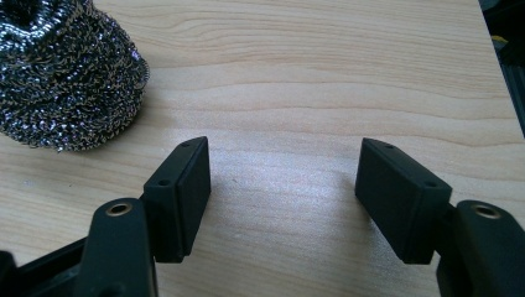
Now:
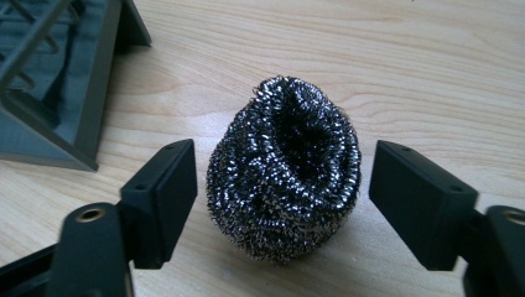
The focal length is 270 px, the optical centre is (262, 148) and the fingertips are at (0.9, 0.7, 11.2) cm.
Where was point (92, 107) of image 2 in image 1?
out of view
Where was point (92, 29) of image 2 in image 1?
out of view
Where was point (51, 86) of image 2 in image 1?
out of view
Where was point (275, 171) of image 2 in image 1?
out of view
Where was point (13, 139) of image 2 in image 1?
out of view
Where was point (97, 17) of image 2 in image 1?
out of view
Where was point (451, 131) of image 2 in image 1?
[269, 40]
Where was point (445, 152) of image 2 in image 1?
[261, 56]
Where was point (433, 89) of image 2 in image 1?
[259, 10]
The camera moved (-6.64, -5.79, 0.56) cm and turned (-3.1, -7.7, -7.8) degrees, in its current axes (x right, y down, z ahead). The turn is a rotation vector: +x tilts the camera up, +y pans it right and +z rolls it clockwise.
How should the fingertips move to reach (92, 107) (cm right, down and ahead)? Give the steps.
Match in image 1: out of view, so can't triangulate
Estimated depth ≈ 13.5 cm
Right of the camera = (x - centre x) * depth / focal length = (92 - 262) * 13.5 / 270 = -8.5 cm
Down from the camera = (y - centre y) * depth / focal length = (107 - 148) * 13.5 / 270 = -2.0 cm
Offset = (right, down, depth) - fingertips = (-8.5, -2.0, 13.5) - (0.9, 0.7, 11.2) = (-9.4, -2.7, 2.3) cm
Between the fingers? no
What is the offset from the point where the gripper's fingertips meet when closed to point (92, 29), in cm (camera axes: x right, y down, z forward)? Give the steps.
Match in image 1: out of view, so can't triangulate
Estimated depth ≈ 13.7 cm
Right of the camera = (x - centre x) * depth / focal length = (92 - 262) * 13.7 / 270 = -8.6 cm
Down from the camera = (y - centre y) * depth / focal length = (29 - 148) * 13.7 / 270 = -6.0 cm
Offset = (right, down, depth) - fingertips = (-8.6, -6.0, 13.7) - (0.9, 0.7, 11.2) = (-9.5, -6.7, 2.5) cm
Between the fingers? no
